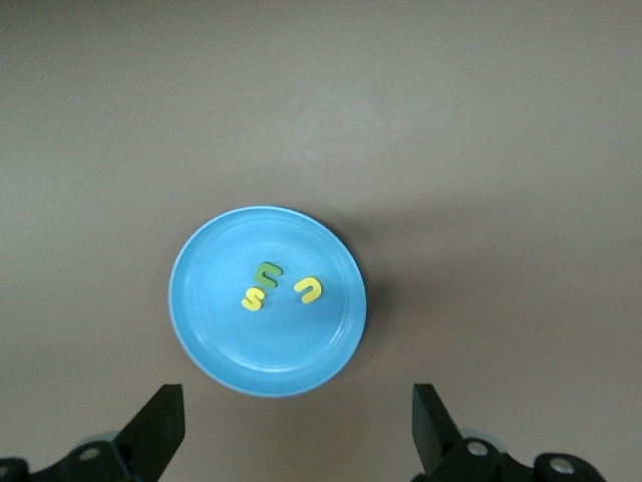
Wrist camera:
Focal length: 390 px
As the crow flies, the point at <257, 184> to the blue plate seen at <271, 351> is 7 in.
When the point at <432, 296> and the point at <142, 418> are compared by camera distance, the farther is the point at <432, 296>.
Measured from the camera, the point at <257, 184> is 15 in away.
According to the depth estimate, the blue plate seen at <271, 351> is 16 in from the camera.
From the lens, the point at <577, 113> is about 14 in away.
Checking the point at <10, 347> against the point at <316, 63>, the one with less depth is the point at <316, 63>.
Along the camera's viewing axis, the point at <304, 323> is 16 in out.
